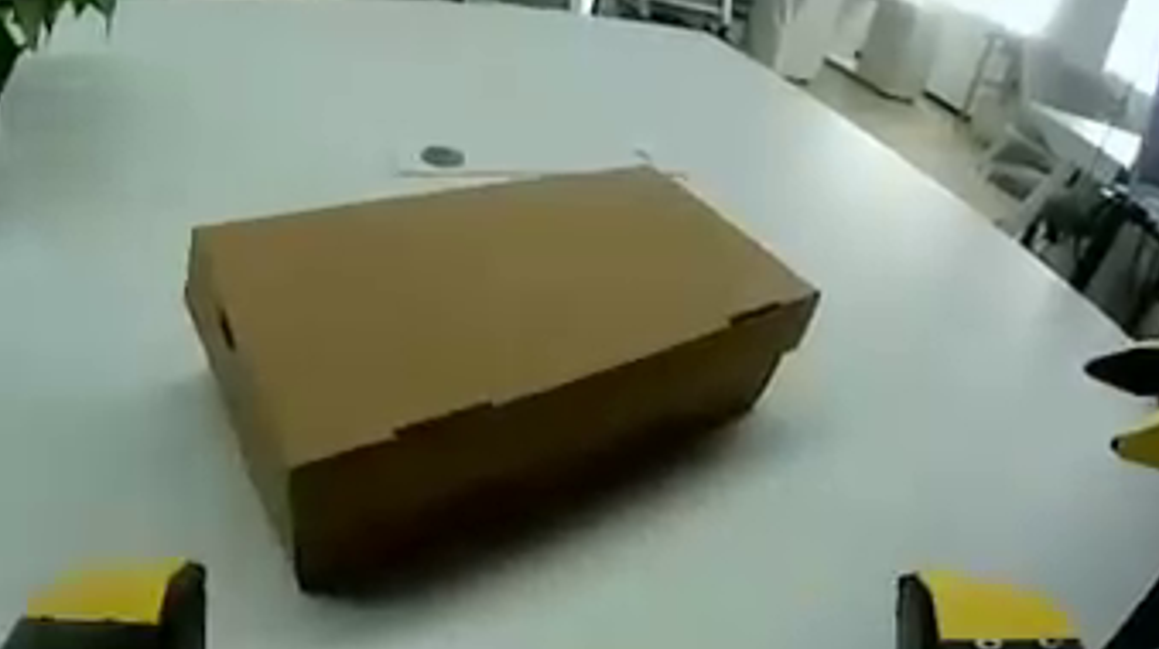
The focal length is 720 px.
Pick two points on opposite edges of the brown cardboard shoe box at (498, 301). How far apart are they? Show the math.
Real size: about 17.1 cm
Endpoints: (449, 187), (577, 485)
Size in the image = sqrt((577 - 449)^2 + (485 - 187)^2) = 324 px
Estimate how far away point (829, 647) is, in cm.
29.0
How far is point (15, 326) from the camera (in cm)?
34.7
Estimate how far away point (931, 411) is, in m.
0.46
